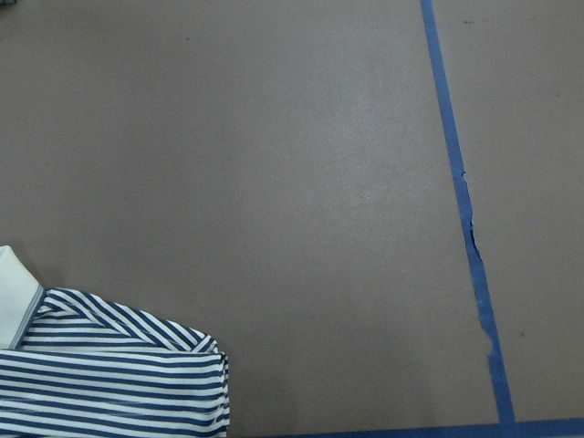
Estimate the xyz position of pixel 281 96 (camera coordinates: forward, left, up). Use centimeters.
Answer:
(35.1, 1.0, 10.1)

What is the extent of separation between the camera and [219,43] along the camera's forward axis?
37.2 cm

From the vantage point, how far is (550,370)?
27.2 centimetres

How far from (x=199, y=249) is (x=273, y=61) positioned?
17.5 centimetres

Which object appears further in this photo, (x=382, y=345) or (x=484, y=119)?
(x=484, y=119)

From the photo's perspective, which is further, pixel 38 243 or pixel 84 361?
pixel 38 243

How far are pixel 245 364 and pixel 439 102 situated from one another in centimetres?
25.2

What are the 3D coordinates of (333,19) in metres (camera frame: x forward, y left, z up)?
(0.377, -0.036, 0.177)

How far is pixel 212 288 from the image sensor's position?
11.63 inches

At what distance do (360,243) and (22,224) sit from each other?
0.824 feet

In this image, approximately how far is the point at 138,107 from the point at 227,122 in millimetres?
77

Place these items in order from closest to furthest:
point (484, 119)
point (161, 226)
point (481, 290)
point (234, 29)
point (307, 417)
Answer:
point (307, 417)
point (481, 290)
point (161, 226)
point (484, 119)
point (234, 29)

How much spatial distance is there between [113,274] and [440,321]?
22.9 cm

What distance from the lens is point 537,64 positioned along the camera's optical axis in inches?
13.96

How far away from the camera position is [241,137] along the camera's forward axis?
338mm

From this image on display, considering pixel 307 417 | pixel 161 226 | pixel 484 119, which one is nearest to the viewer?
pixel 307 417

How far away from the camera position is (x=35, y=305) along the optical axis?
28.3 centimetres

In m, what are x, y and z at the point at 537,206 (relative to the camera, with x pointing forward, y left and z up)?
(0.311, -0.180, 0.008)

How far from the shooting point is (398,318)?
286 millimetres

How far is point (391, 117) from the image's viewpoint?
13.42 inches

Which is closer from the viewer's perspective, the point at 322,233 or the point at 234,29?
the point at 322,233

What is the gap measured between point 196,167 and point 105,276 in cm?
10.4

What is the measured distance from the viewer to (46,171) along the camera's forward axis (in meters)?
0.329
